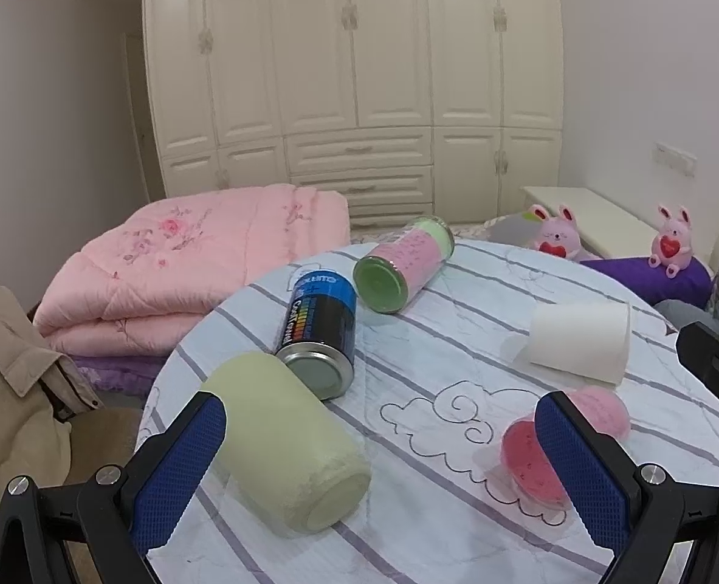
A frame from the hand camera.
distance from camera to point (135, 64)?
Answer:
Around 263.4cm.
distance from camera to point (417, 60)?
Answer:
Around 166.9cm.
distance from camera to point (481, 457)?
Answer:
Around 23.2cm.
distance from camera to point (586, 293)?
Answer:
Around 39.1cm.
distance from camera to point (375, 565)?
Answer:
Around 17.2cm.
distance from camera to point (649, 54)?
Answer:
Around 92.1cm.
